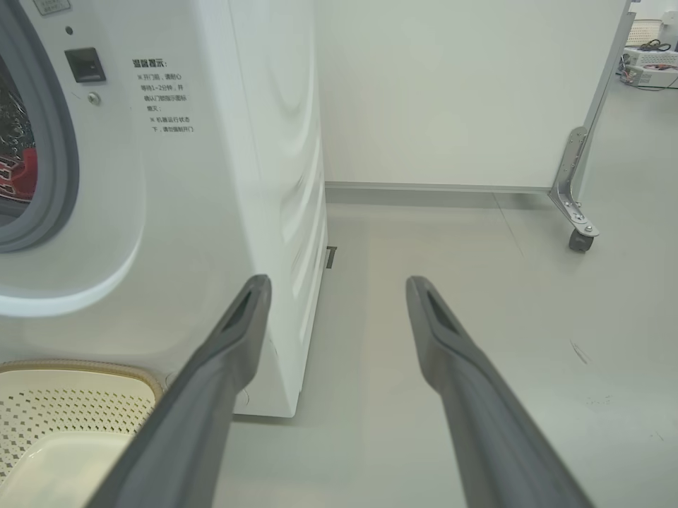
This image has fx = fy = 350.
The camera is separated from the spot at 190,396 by 6.3 cm.
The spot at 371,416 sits 50.8 cm from the camera.
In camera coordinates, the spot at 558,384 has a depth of 54.6 cm.
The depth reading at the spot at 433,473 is 43.9 cm.
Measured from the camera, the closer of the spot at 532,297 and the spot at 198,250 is the spot at 198,250.
